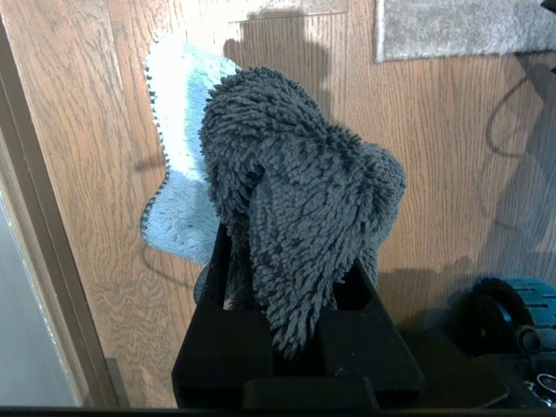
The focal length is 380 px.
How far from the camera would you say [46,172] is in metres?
0.492

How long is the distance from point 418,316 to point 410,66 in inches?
14.89

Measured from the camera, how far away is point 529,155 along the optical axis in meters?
0.515

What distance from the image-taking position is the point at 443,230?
1.820ft

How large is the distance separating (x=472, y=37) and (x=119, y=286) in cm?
58.2

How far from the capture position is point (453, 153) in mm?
510

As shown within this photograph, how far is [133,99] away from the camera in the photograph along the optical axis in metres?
0.460

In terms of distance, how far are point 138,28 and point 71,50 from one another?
87mm

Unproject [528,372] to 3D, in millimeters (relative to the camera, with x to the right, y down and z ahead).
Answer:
(261, 172, 414)

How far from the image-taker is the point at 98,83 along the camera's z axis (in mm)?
450

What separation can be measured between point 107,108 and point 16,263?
0.758ft

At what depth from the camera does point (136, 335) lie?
2.016 feet

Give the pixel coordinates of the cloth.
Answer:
(302,191)

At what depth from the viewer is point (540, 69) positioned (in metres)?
0.471

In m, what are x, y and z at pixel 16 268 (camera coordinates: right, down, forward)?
(-0.335, 0.077, 0.453)

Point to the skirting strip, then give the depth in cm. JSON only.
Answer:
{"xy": [35, 231], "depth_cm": 46.3}
